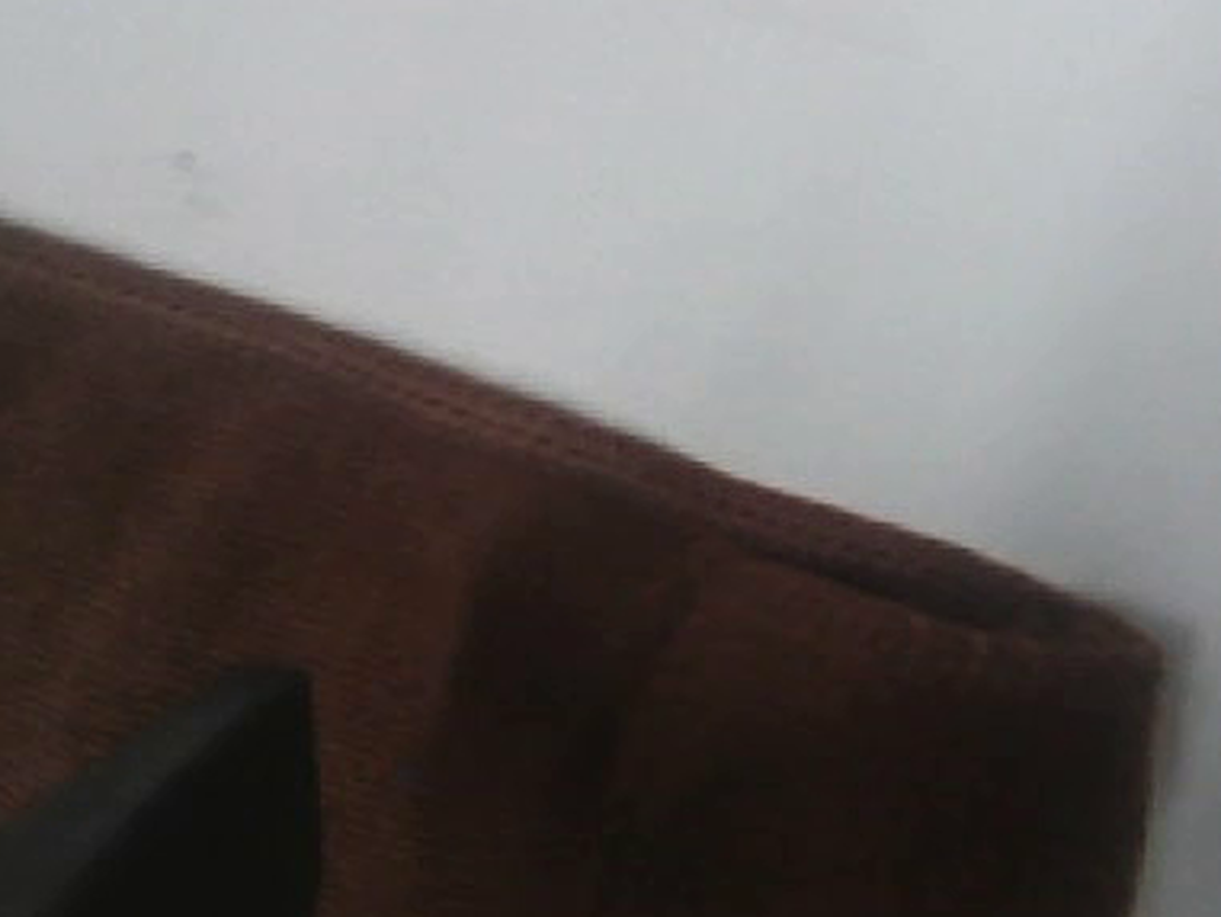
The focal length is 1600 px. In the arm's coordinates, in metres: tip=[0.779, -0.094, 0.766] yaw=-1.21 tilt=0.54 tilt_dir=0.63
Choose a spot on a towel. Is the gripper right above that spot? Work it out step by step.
Towel: pixel (267, 620)
Where the gripper would land: (843, 760)
Gap right in the picture: about -0.054 m
Gap up in the picture: about 0.012 m
Picture right, in the arm's axes = (cos(yaw), sin(yaw)) = (cos(-1.21), sin(-1.21)) = (0.353, -0.936)
Picture up, in the arm's axes = (-sin(yaw), cos(yaw)) = (0.936, 0.353)
Move = gap right * picture right + gap up * picture up = -0.054 * (0.353, -0.936) + 0.012 * (0.936, 0.353) = (-0.008, 0.055) m
New position = tip + move = (0.779, -0.094) + (-0.008, 0.055) = (0.771, -0.039) m
Distance to move = sqrt((-0.008)^2 + 0.055^2) = 0.056 m
Lined up (within 0.02 m)? 0.056 >= 0.02, so no
